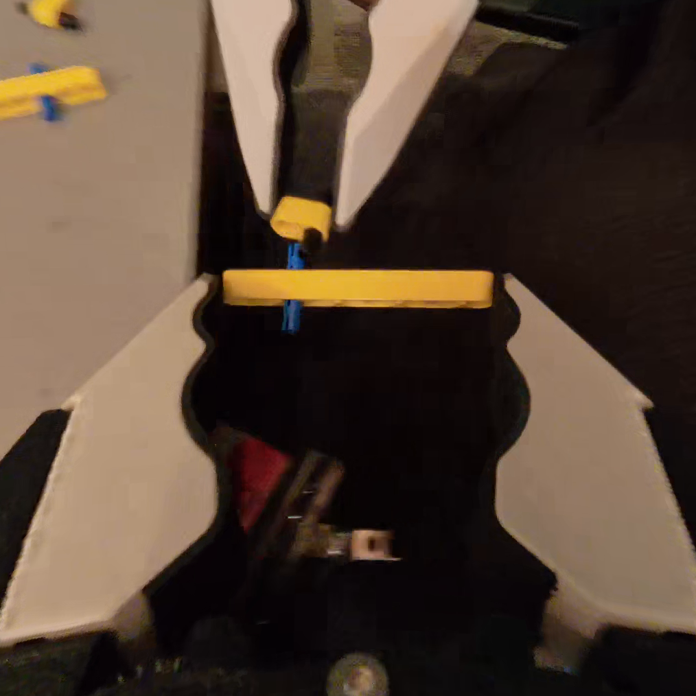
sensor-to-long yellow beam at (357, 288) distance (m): 0.14
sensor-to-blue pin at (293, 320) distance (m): 0.15
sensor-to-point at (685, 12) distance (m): 0.20
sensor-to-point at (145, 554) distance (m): 0.07
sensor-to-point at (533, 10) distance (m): 0.33
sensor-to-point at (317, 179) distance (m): 0.20
